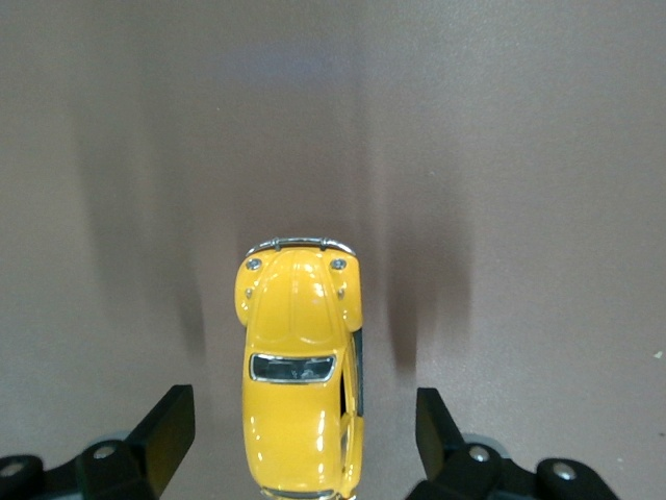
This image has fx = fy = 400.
**Question:** how far the car seen at (302, 376) from gripper fingers
(in mm) Number only.
**Answer:** 32

